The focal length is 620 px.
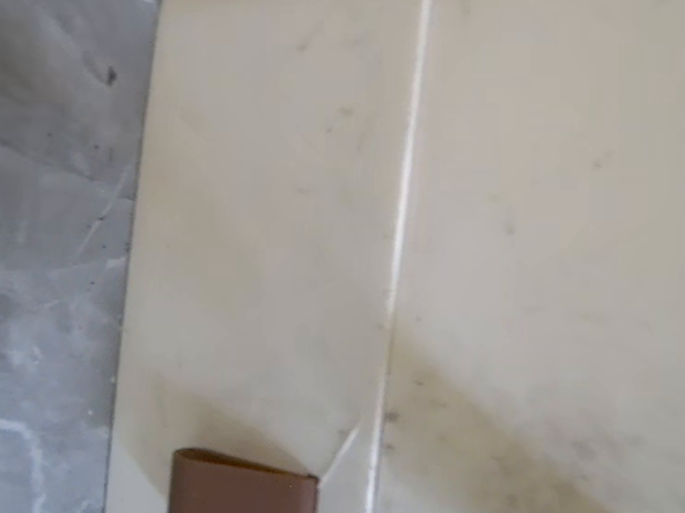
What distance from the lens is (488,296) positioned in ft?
0.430

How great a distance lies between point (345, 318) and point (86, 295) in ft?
0.218

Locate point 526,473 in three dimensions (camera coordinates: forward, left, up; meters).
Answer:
(0.124, -0.037, -0.041)

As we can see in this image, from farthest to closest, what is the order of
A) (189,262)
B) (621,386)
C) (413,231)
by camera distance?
(189,262)
(413,231)
(621,386)

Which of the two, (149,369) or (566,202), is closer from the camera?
(566,202)

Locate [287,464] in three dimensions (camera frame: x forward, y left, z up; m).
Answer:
(0.144, 0.013, -0.047)

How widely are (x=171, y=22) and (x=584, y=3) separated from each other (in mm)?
103

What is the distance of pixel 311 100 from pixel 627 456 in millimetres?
100

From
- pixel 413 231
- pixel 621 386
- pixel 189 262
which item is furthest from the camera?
pixel 189 262

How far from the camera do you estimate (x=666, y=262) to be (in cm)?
11.9

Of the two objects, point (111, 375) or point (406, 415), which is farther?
point (111, 375)

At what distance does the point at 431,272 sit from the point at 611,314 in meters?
0.036

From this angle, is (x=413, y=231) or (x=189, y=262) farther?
(x=189, y=262)

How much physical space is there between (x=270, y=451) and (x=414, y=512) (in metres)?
0.037

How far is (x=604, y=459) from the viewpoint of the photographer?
0.389ft

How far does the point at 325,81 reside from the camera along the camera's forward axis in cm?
15.1

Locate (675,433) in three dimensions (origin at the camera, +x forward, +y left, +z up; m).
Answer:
(0.115, -0.060, -0.031)

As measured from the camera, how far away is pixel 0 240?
12.8cm

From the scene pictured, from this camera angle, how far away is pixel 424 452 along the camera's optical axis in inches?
5.20

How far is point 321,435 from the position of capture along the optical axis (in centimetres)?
14.1

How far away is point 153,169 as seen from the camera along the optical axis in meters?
0.166

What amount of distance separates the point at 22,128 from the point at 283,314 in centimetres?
7.0

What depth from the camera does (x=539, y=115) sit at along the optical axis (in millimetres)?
131
